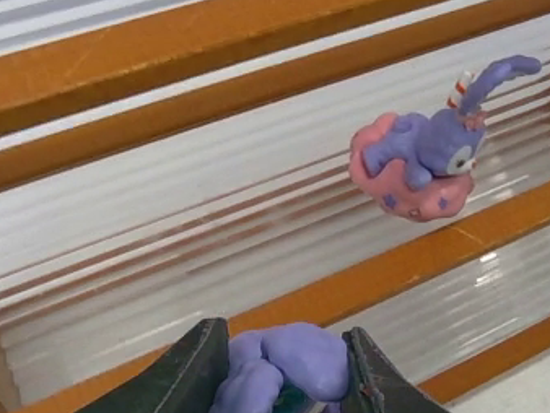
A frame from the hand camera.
<question>which one is more distant the purple long-eared toy seen at <277, 389> or the surface at <196, 290></question>
<answer>The surface at <196, 290>.</answer>
<question>which one is more distant the surface at <80, 69> or the surface at <542, 4></question>
<answer>The surface at <542, 4>.</answer>
<question>which one is more distant the surface at <438, 126> or the surface at <262, 139></question>
<answer>The surface at <262, 139>.</answer>
<question>which one is more distant the surface at <257, 127> or the surface at <462, 231></question>
<answer>The surface at <257, 127>.</answer>
